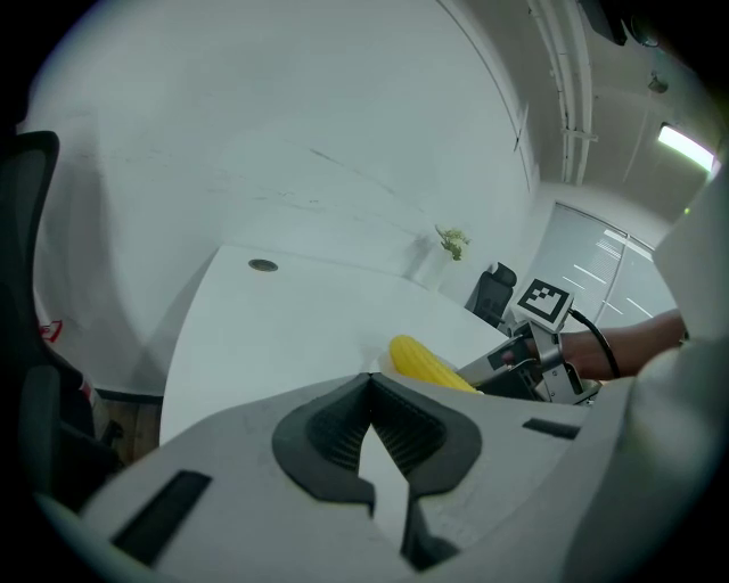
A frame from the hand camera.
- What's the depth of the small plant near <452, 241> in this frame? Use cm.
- 71.7 cm from the camera.
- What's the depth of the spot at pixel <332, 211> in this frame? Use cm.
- 52.2 cm from the camera.
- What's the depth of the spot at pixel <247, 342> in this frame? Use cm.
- 17.5 cm from the camera.
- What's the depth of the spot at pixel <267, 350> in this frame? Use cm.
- 17.8 cm from the camera.
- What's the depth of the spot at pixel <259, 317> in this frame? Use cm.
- 22.1 cm from the camera.
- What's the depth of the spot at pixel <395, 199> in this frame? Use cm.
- 62.4 cm from the camera.
